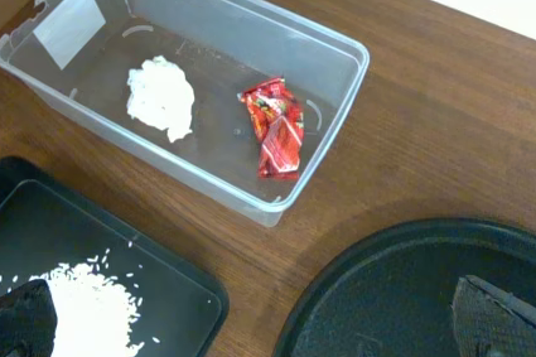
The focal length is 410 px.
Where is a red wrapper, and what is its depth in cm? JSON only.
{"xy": [269, 99], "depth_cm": 43.3}
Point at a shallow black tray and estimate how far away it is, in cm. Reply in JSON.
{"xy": [22, 223], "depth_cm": 40.2}
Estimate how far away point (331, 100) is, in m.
0.455
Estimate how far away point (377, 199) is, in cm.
42.0
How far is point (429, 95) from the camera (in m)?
0.475
